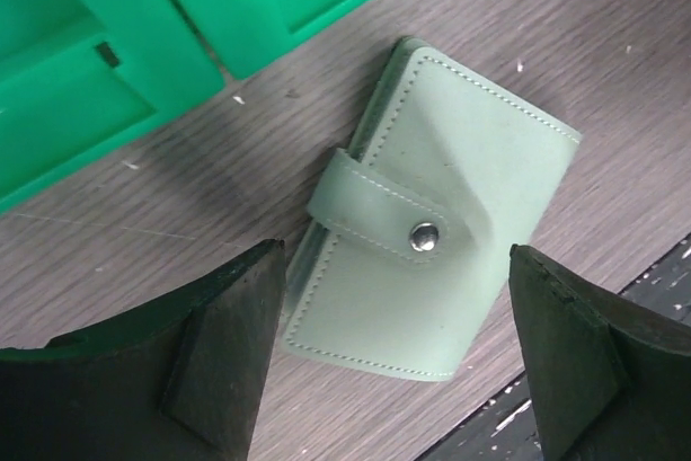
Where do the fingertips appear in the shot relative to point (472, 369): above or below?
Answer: above
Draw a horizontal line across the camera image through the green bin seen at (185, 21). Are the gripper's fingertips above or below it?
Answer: below
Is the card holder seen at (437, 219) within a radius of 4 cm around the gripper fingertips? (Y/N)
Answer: Y
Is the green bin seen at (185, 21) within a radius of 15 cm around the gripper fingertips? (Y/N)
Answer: Y
